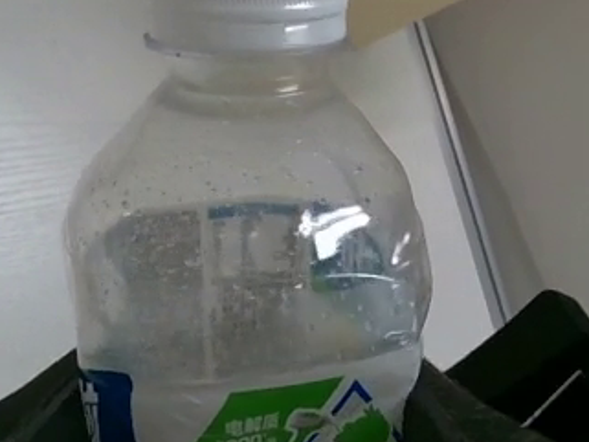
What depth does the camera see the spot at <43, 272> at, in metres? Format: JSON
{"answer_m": 0.377}

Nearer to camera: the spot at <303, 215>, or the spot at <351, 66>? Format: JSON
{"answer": "spot at <303, 215>"}

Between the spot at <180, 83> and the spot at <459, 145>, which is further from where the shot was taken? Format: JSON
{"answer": "spot at <459, 145>"}

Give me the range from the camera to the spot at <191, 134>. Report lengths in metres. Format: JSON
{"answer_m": 0.116}

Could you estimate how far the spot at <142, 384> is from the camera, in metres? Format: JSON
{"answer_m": 0.108}

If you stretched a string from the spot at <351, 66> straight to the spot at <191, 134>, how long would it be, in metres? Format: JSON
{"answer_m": 0.507}

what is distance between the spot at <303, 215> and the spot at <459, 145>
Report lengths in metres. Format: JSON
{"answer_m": 0.616}

